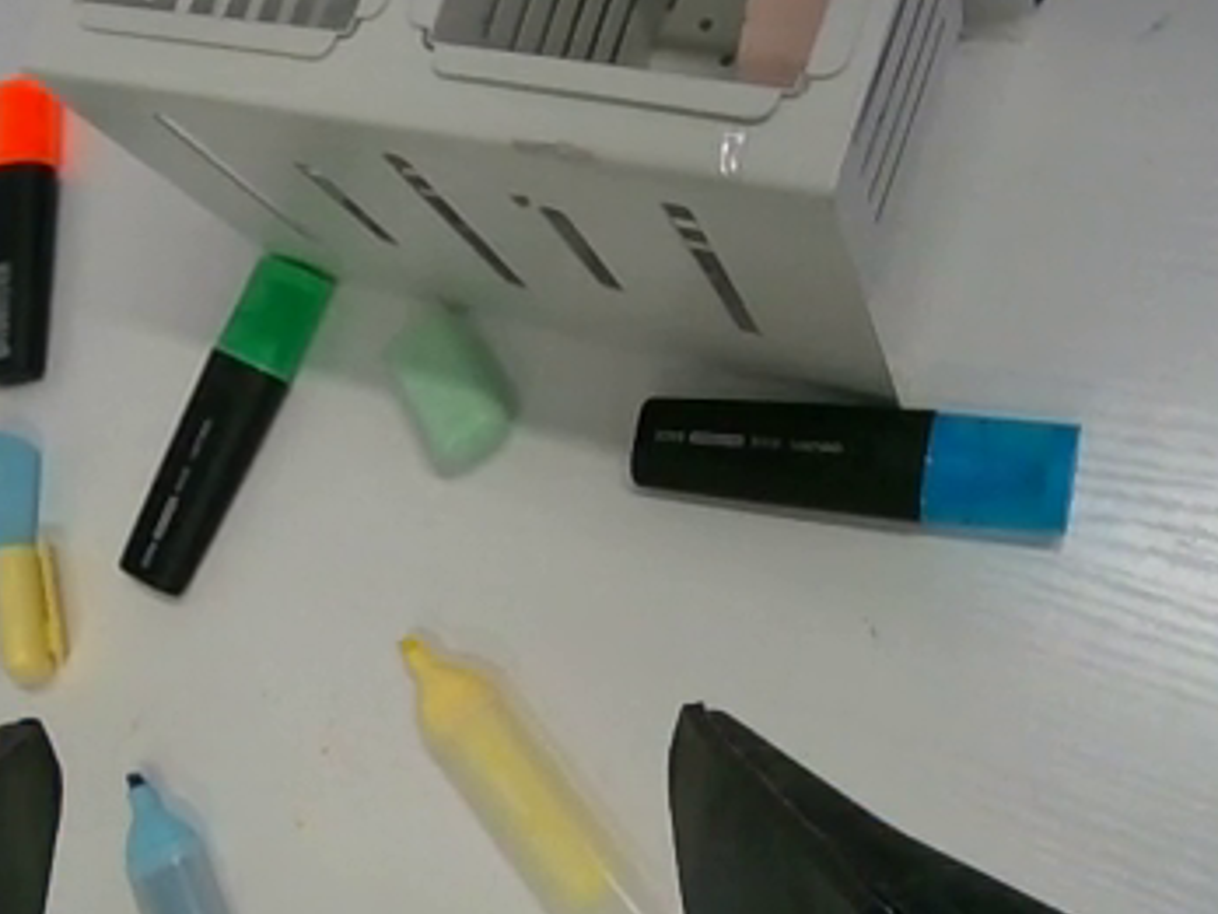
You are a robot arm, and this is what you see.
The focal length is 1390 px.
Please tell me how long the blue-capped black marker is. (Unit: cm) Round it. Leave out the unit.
10

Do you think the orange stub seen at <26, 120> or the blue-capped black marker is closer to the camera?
blue-capped black marker

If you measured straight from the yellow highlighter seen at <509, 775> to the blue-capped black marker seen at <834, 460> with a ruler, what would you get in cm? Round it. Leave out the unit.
11

